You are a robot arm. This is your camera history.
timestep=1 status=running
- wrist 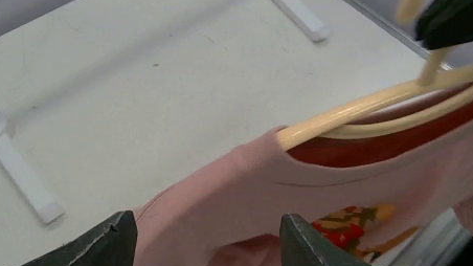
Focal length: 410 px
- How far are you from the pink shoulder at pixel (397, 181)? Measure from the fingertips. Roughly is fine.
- That's about 20 centimeters.
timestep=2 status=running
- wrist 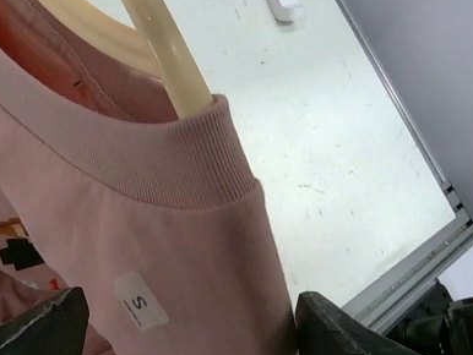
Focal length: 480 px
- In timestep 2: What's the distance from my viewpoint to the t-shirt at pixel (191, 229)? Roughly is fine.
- It's roughly 12 centimeters from the lens.
